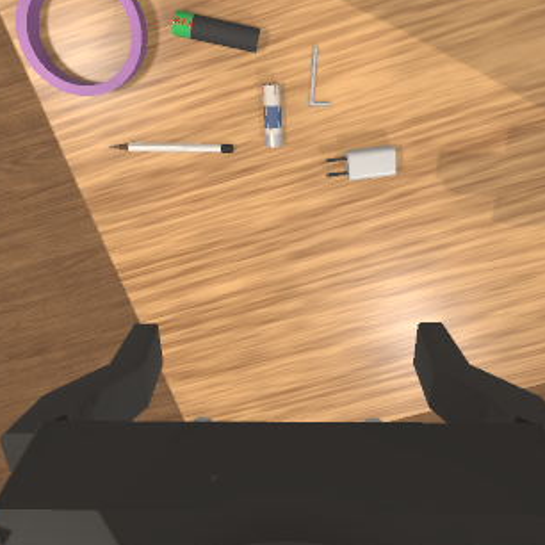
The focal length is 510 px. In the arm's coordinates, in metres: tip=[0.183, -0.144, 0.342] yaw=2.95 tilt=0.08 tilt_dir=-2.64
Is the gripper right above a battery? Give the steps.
Battery: pixel (273, 114)
Going straight down, the gripper lands at: (263, 144)
Gap right in the image ≈ 0.009 m
Gap up in the image ≈ 0.027 m
Image right, in the arm's axes = (cos(yaw), sin(yaw)) = (cos(2.95), sin(2.95)) = (-0.982, 0.190)
Image up, in the arm's axes = (-sin(yaw), cos(yaw)) = (-0.190, -0.982)
Move = gap right * image right + gap up * image up = 0.009 * (-0.982, 0.190) + 0.027 * (-0.190, -0.982) = (-0.014, -0.025) m
Goal = tip + move = (0.183, -0.144) + (-0.014, -0.025) = (0.169, -0.169) m
Length of the move = sqrt((-0.014)^2 + (-0.025)^2) = 0.029 m
Lined up (within 0.02 m)? 0.029 >= 0.02, so no
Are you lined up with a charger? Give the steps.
Charger: pixel (367, 162)
Going straight down, the gripper lands at: (263, 144)
Gap right in the image ≈ 0.086 m
Gap up in the image ≈ -0.014 m
Image right, in the arm's axes = (cos(yaw), sin(yaw)) = (cos(2.95), sin(2.95)) = (-0.982, 0.190)
Image up, in the arm's axes = (-sin(yaw), cos(yaw)) = (-0.190, -0.982)
Move = gap right * image right + gap up * image up = 0.086 * (-0.982, 0.190) + (-0.014) * (-0.190, -0.982) = (-0.082, 0.030) m
Goal = tip + move = (0.183, -0.144) + (-0.082, 0.030) = (0.101, -0.114) m
Length of the move = sqrt((-0.082)^2 + 0.030^2) = 0.087 m
Lined up (within 0.02 m)? 0.087 >= 0.02, so no
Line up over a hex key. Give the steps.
Hex key: pixel (312, 82)
Going straight down, the gripper lands at: (263, 144)
Gap right in the image ≈ 0.041 m
Gap up in the image ≈ 0.050 m
Image right, in the arm's axes = (cos(yaw), sin(yaw)) = (cos(2.95), sin(2.95)) = (-0.982, 0.190)
Image up, in the arm's axes = (-sin(yaw), cos(yaw)) = (-0.190, -0.982)
Move = gap right * image right + gap up * image up = 0.041 * (-0.982, 0.190) + 0.050 * (-0.190, -0.982) = (-0.050, -0.041) m
Goal = tip + move = (0.183, -0.144) + (-0.050, -0.041) = (0.133, -0.185) m
Length of the move = sqrt((-0.050)^2 + (-0.041)^2) = 0.065 m
Lined up before the move (within 0.02 m)? 0.065 >= 0.02, so no
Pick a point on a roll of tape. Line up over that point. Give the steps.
Roll of tape: pixel (34, 41)
Going straight down, the gripper lands at: (263, 144)
Gap right in the image ≈ -0.171 m
Gap up in the image ≈ 0.086 m
Image right, in the arm's axes = (cos(yaw), sin(yaw)) = (cos(2.95), sin(2.95)) = (-0.982, 0.190)
Image up, in the arm's axes = (-sin(yaw), cos(yaw)) = (-0.190, -0.982)
Move = gap right * image right + gap up * image up = -0.171 * (-0.982, 0.190) + 0.086 * (-0.190, -0.982) = (0.152, -0.117) m
Goal = tip + move = (0.183, -0.144) + (0.152, -0.117) = (0.335, -0.261) m
Length of the move = sqrt(0.152^2 + (-0.117)^2) = 0.192 m
Lined up before the move (within 0.02 m)? 0.192 >= 0.02, so no
